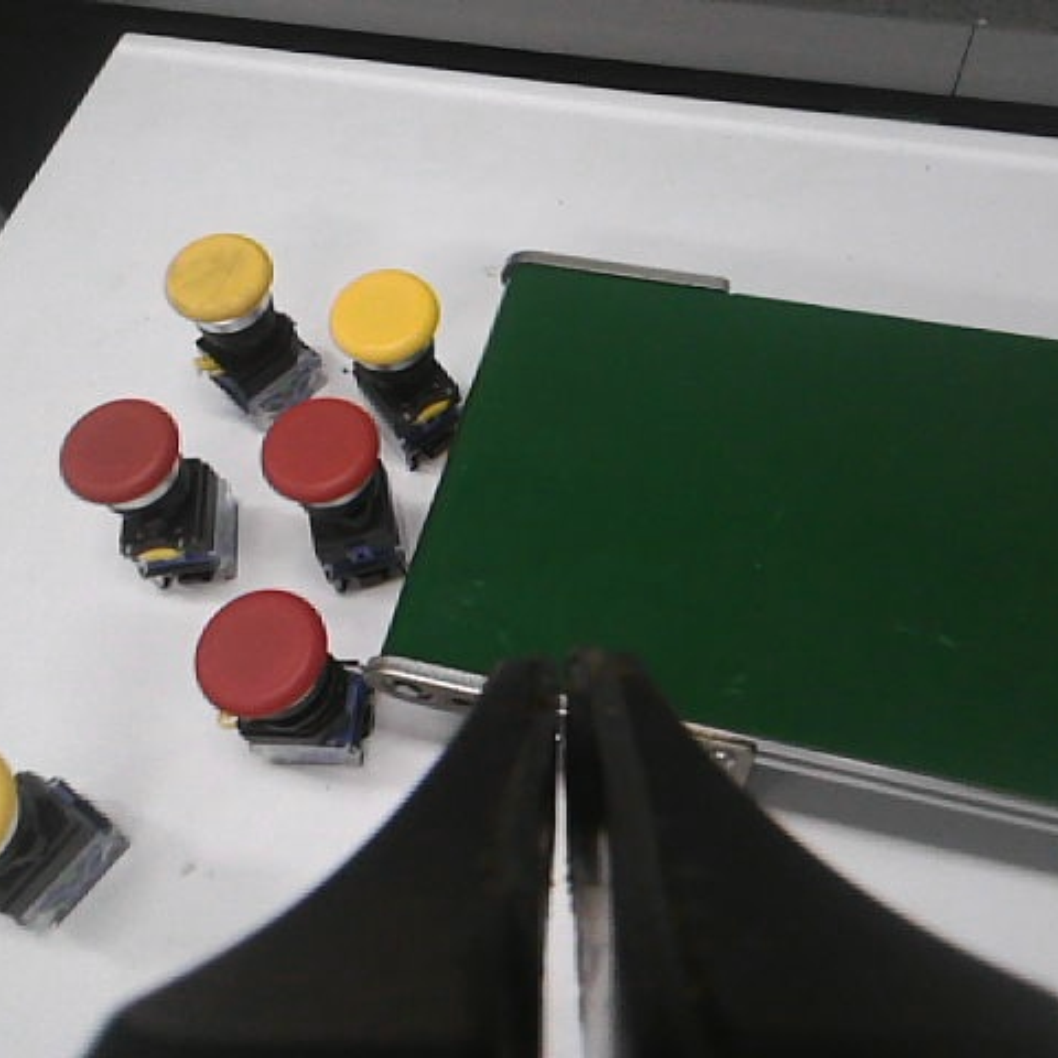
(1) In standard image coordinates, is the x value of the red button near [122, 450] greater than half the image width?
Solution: No.
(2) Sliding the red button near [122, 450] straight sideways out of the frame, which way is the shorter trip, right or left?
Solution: Left.
